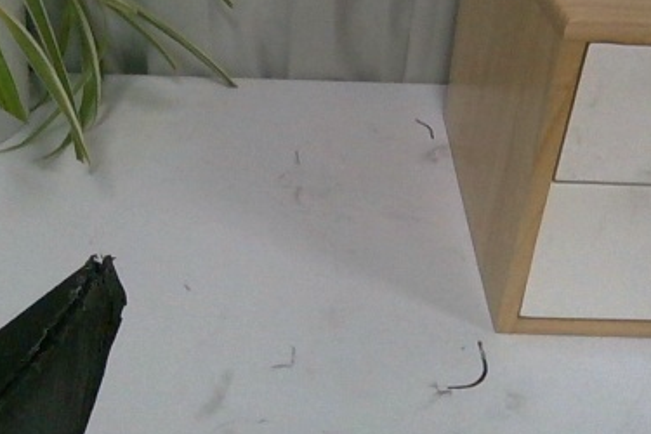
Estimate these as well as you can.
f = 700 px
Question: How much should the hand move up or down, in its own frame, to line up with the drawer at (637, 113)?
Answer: It's 9.9 centimetres down.

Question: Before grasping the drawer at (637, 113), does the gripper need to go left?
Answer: no

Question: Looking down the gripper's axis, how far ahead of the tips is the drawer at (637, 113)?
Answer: 22.2 centimetres in the pointing direction.

